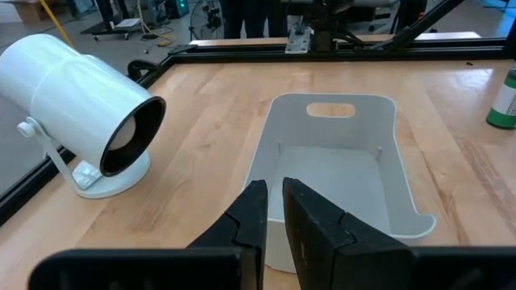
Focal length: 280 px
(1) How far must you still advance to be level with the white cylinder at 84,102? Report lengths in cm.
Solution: 18.1
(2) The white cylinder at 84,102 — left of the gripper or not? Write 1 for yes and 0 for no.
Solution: 1
